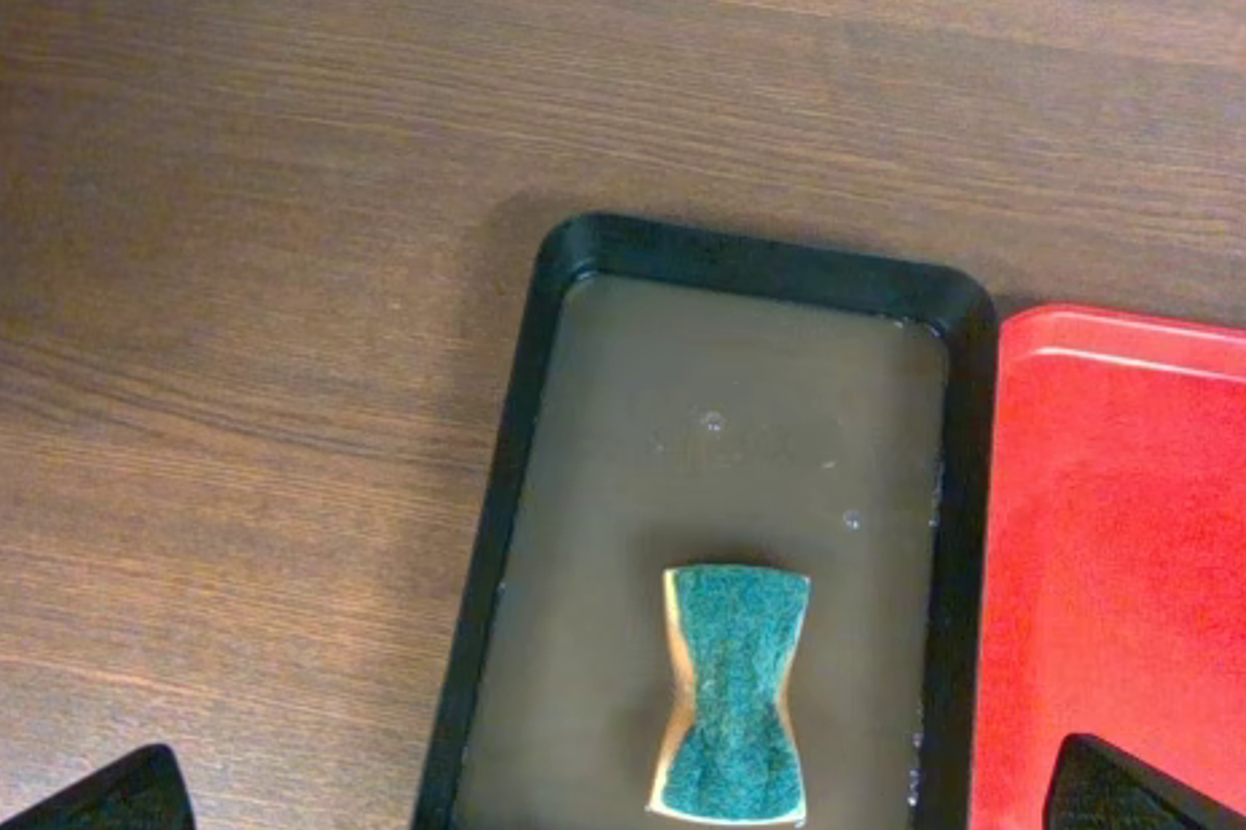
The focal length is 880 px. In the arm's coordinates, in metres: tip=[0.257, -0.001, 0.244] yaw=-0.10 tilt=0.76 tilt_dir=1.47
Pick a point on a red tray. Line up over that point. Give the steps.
Red tray: pixel (1233, 611)
Spot straight below the gripper: (621, 765)
Error right in the image: about 0.251 m
Error up in the image: about 0.061 m
Image right, in the arm's axes = (cos(yaw), sin(yaw)) = (cos(-0.10), sin(-0.10)) = (0.995, -0.100)
Image up, in the arm's axes = (-sin(yaw), cos(yaw)) = (0.100, 0.995)
Move = error right * image right + error up * image up = 0.251 * (0.995, -0.100) + 0.061 * (0.100, 0.995) = (0.256, 0.036) m
Target = tip + move = (0.257, -0.001) + (0.256, 0.036) = (0.513, 0.035) m
Distance to move = sqrt(0.256^2 + 0.036^2) = 0.259 m
Lined up before the move (within 0.02 m)? 0.259 >= 0.02, so no
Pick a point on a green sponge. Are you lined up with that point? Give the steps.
Green sponge: pixel (726, 782)
Spot straight below the gripper: (621, 765)
Error right in the image: about 0.037 m
Error up in the image: about -0.005 m
Image right, in the arm's axes = (cos(yaw), sin(yaw)) = (cos(-0.10), sin(-0.10)) = (0.995, -0.100)
Image up, in the arm's axes = (-sin(yaw), cos(yaw)) = (0.100, 0.995)
Move = error right * image right + error up * image up = 0.037 * (0.995, -0.100) + (-0.005) * (0.100, 0.995) = (0.036, -0.009) m
Target = tip + move = (0.257, -0.001) + (0.036, -0.009) = (0.293, -0.010) m
Distance to move = sqrt(0.036^2 + (-0.009)^2) = 0.037 m
Lined up (within 0.02 m)? 0.037 >= 0.02, so no
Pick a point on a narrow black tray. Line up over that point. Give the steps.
Narrow black tray: pixel (602, 245)
Spot straight below the gripper: (621, 765)
Error right in the image: about -0.011 m
Error up in the image: about 0.215 m
Image right, in the arm's axes = (cos(yaw), sin(yaw)) = (cos(-0.10), sin(-0.10)) = (0.995, -0.100)
Image up, in the arm's axes = (-sin(yaw), cos(yaw)) = (0.100, 0.995)
Move = error right * image right + error up * image up = -0.011 * (0.995, -0.100) + 0.215 * (0.100, 0.995) = (0.011, 0.215) m
Target = tip + move = (0.257, -0.001) + (0.011, 0.215) = (0.268, 0.214) m
Distance to move = sqrt(0.011^2 + 0.215^2) = 0.215 m
Lined up before the move (within 0.02 m)? 0.215 >= 0.02, so no
